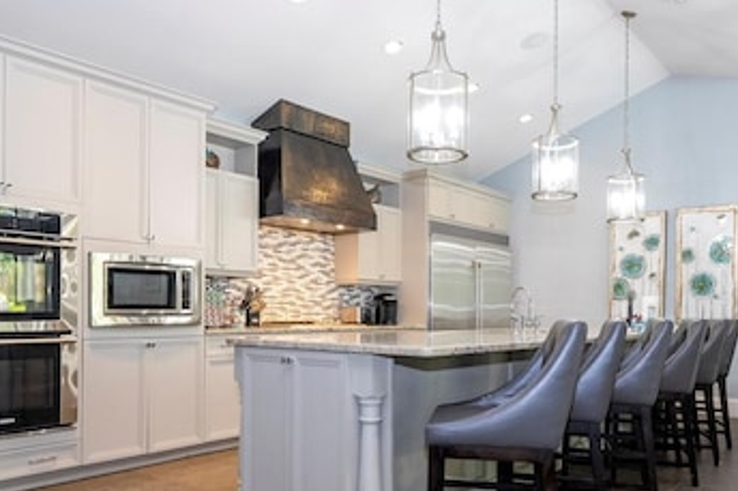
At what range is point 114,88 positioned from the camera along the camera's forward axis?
410cm

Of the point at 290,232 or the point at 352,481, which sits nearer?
the point at 352,481

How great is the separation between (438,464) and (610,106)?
5.51 metres

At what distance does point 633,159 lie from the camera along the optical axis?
21.1ft

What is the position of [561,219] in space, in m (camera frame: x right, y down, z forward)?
(2.09, -0.26, 6.84)

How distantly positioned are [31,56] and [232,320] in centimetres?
230

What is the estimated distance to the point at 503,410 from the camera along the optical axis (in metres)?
2.03

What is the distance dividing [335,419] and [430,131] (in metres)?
1.43

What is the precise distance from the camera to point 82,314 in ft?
12.3

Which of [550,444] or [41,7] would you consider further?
[41,7]

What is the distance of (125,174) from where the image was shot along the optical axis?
4084 mm

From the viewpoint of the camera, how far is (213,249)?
4.71 m

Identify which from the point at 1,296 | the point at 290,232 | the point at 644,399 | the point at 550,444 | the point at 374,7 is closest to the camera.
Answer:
the point at 550,444

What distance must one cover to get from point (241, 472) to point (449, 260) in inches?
159

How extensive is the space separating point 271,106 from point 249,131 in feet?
0.98

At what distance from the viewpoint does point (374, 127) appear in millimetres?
5883

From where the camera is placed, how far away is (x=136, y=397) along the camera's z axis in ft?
12.8

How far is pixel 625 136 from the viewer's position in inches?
252

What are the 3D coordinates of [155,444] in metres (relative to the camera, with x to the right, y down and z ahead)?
(-1.33, 1.26, 3.96)

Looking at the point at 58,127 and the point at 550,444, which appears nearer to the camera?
the point at 550,444

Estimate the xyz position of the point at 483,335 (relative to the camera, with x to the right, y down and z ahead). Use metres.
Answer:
(0.56, 0.44, 3.00)

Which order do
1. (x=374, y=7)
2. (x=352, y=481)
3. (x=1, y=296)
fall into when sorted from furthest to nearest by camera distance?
(x=374, y=7), (x=1, y=296), (x=352, y=481)

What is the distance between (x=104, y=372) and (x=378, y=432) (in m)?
2.17
